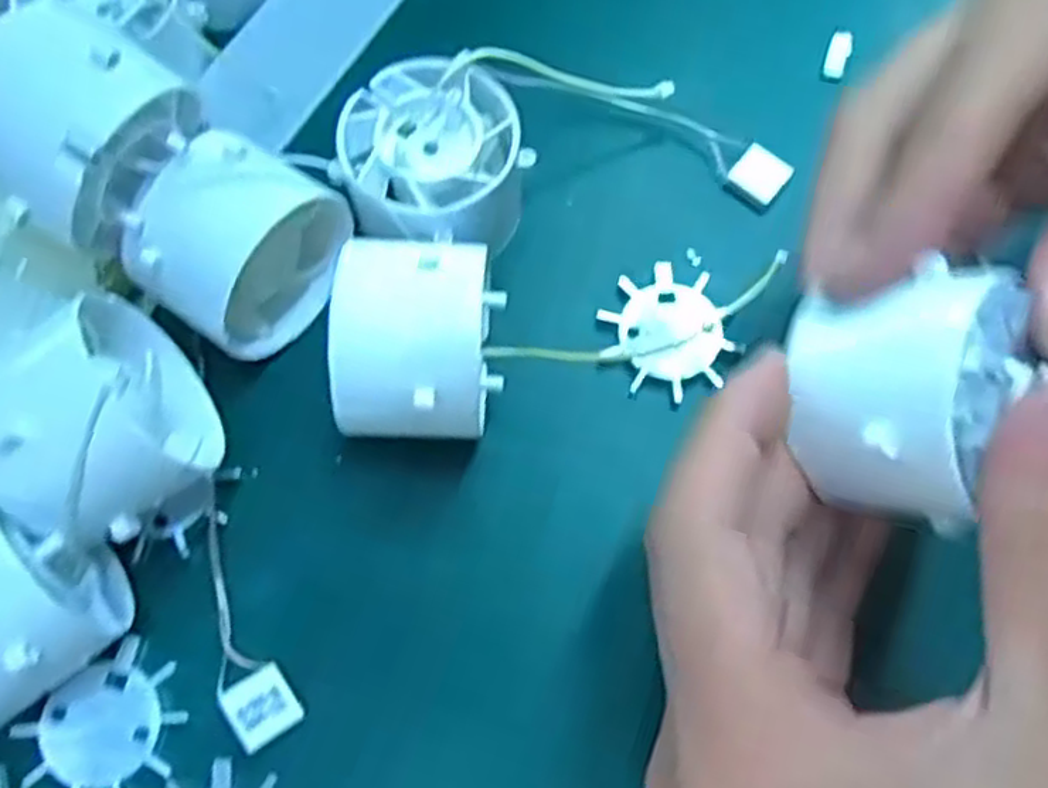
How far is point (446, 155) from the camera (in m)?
0.244
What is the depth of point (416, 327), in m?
0.215
